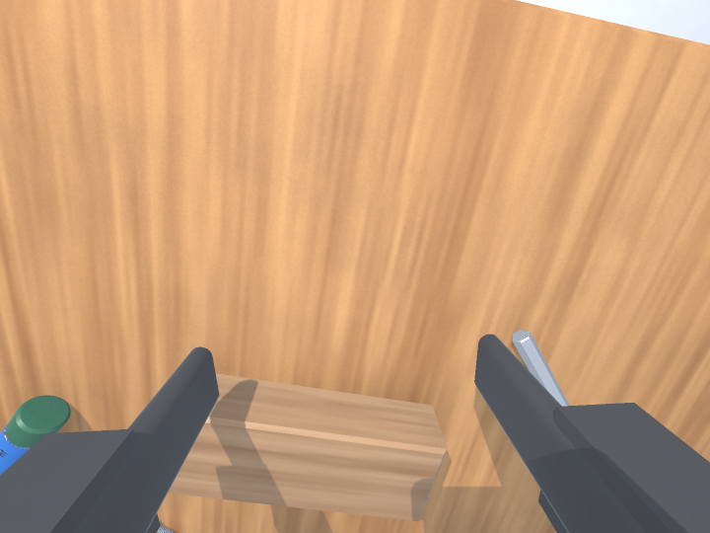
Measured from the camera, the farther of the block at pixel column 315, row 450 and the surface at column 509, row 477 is the surface at column 509, row 477.
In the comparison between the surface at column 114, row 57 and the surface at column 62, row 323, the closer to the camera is the surface at column 114, row 57.
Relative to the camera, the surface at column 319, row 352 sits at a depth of 12.8cm.
